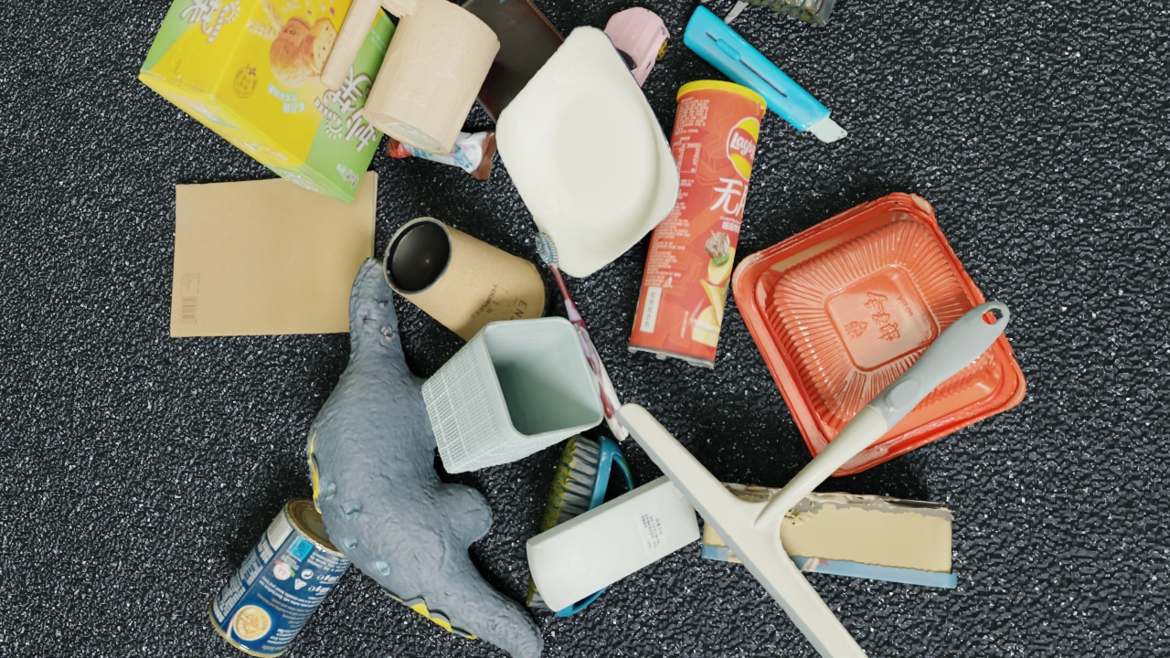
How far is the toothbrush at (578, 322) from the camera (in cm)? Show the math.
Edge pixels: (538, 232), (624, 439)
True size across the view ≈ 18.6 cm
Size in pixels = √((624 - 538)² + (439 - 232)²) = 224 px
Focal length ≈ 840 px
Distance = focal length × true size / size in pixels = 840 × 18.6 / 224 = 69.8 cm
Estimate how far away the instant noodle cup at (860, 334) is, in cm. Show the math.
Edge pixels: (823, 221), (932, 441)
True size across the view ≈ 18.1 cm
Size in pixels = √((932 - 823)² + (441 - 221)²) = 246 px
Distance = focal length × true size / size in pixels = 840 × 18.1 / 246 = 61.8 cm
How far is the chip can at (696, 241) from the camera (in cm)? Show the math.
Edge pixels: (725, 80), (670, 357)
True size across the view ≈ 22.2 cm
Size in pixels = √((725 - 670)² + (357 - 80)²) = 282 px
Distance = focal length × true size / size in pixels = 840 × 22.2 / 282 = 66.1 cm
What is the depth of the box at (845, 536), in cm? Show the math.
Edge pixels: (703, 525), (950, 555)
True size across the view ≈ 17.7 cm
Size in pixels = √((950 - 703)² + (555 - 525)²) = 249 px
Distance = focal length × true size / size in pixels = 840 × 17.7 / 249 = 59.7 cm
